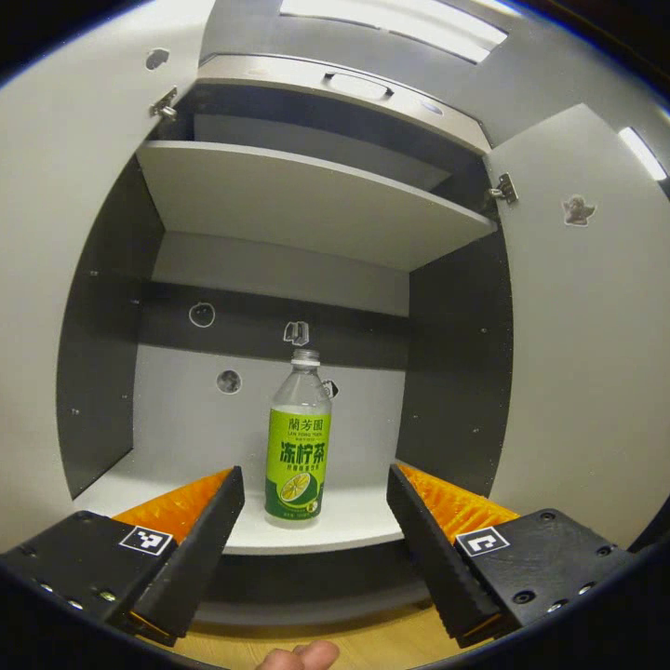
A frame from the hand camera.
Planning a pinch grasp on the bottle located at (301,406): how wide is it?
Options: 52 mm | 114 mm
52 mm
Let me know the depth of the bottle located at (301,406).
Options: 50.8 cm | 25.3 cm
25.3 cm
